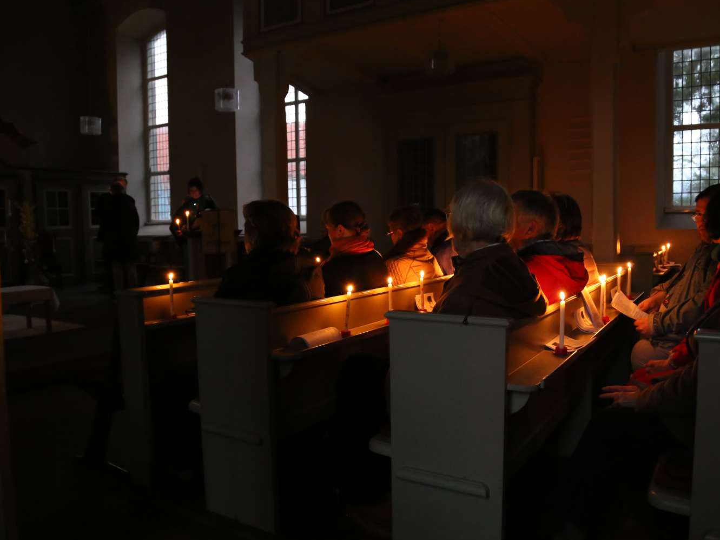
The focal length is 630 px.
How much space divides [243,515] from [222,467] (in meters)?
0.24

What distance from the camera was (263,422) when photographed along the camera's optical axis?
2835mm

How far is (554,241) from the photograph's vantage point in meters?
3.11

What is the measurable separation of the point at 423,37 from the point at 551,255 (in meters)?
5.90

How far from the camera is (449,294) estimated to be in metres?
2.45

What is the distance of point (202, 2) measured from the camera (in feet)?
40.5

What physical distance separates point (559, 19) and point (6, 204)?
1049cm

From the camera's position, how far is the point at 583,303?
3407mm

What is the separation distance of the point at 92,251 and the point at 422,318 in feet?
42.7

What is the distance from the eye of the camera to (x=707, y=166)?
8.60 metres

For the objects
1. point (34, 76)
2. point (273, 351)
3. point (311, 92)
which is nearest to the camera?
point (273, 351)

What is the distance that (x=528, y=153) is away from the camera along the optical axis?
29.4 ft

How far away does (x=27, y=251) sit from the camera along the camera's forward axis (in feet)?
39.9

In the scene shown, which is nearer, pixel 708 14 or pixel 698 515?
pixel 698 515

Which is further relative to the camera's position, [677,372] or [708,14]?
[708,14]

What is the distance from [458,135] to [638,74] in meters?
2.57

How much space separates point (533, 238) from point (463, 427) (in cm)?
120

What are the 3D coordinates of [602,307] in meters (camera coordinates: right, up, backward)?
(1.52, -0.24, -3.91)

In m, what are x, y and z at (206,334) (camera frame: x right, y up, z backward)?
(-0.73, -0.31, -3.00)

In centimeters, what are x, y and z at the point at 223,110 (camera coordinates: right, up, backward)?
(-224, 262, -1031)

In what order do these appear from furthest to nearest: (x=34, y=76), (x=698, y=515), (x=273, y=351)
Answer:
1. (x=34, y=76)
2. (x=273, y=351)
3. (x=698, y=515)

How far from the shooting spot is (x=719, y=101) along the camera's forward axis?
8.43m

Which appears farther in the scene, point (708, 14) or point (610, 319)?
point (708, 14)
